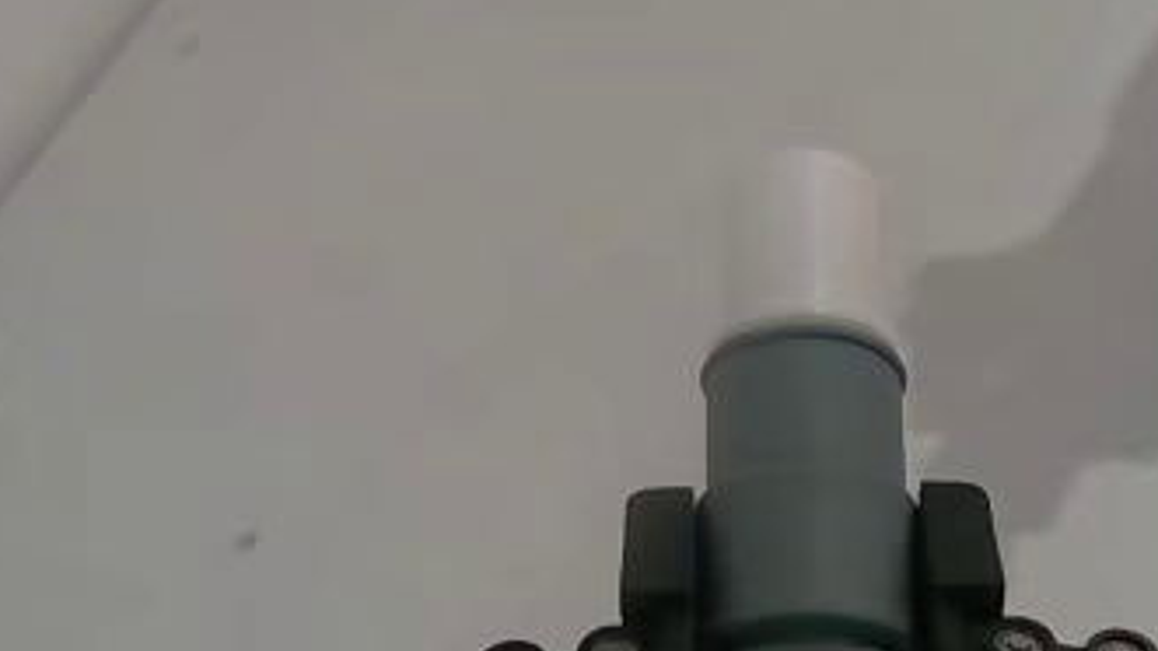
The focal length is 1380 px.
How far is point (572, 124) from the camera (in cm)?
49.3
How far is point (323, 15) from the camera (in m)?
0.57
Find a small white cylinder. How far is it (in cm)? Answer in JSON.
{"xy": [809, 208], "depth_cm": 17.8}
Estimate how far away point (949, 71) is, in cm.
48.9
